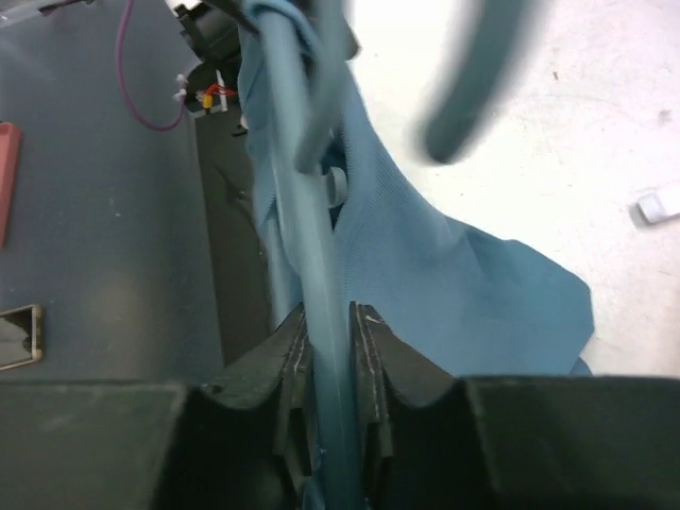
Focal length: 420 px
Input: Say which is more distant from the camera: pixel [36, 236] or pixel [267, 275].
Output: Pixel [36, 236]
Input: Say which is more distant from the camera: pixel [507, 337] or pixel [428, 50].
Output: Pixel [428, 50]
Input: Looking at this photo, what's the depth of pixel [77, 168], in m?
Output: 0.636 metres
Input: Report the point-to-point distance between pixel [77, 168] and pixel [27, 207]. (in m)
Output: 0.099 metres
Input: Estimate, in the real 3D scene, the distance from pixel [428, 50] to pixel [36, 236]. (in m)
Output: 0.630 metres
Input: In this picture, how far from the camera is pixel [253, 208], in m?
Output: 0.559 metres
